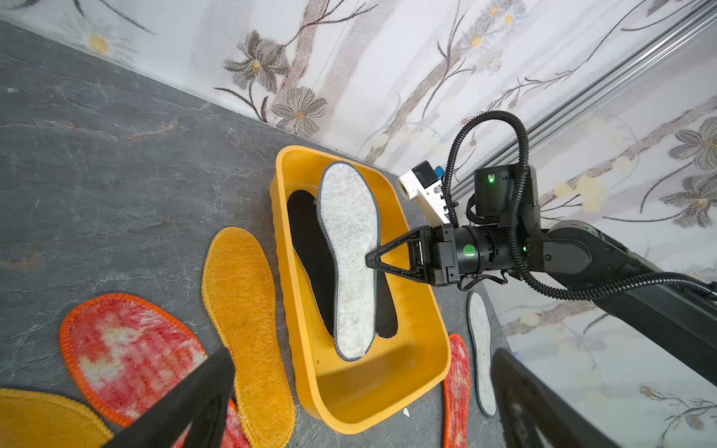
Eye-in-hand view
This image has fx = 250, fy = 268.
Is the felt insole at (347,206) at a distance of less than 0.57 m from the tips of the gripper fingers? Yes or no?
Yes.
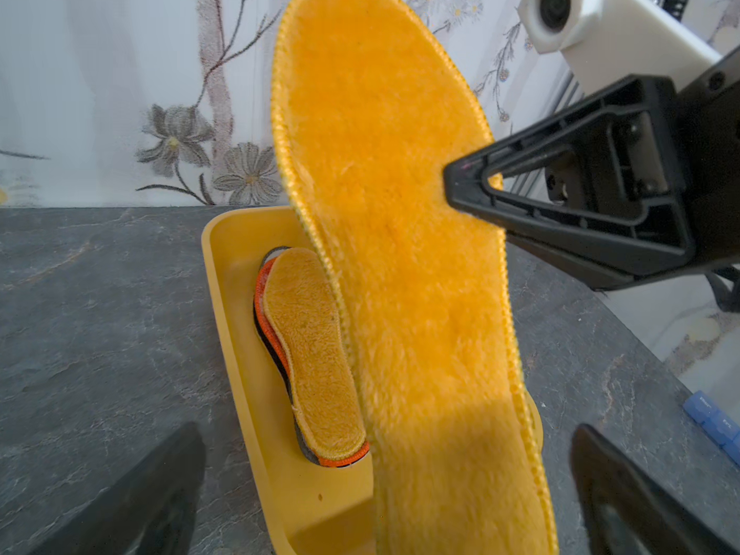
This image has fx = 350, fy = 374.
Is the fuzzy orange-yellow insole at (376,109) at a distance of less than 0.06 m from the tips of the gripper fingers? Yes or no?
No.
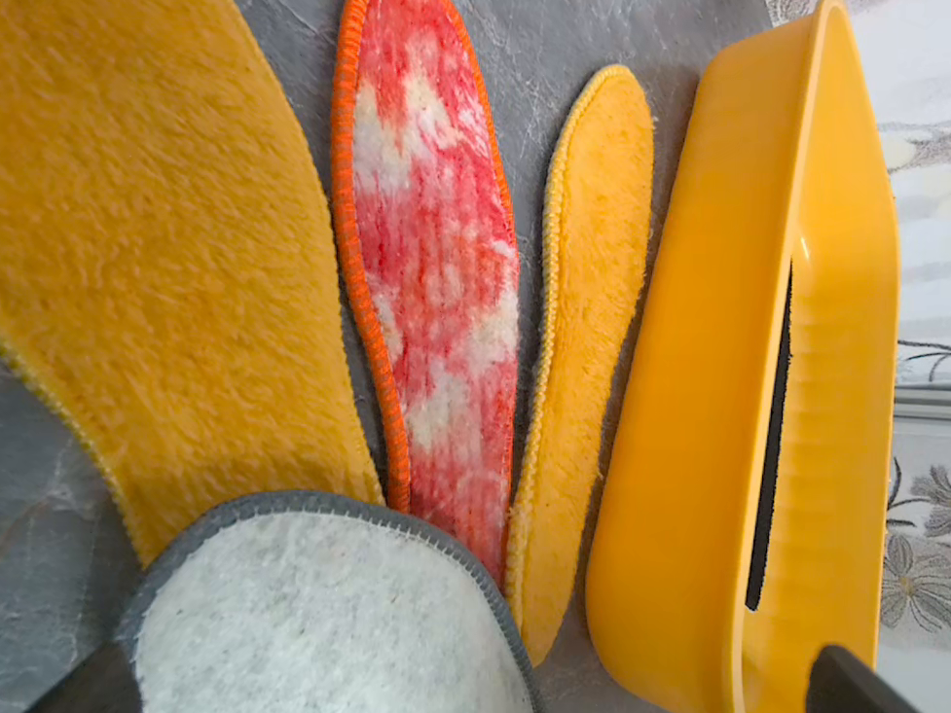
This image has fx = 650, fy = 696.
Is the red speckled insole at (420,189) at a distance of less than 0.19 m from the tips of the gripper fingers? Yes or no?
Yes.
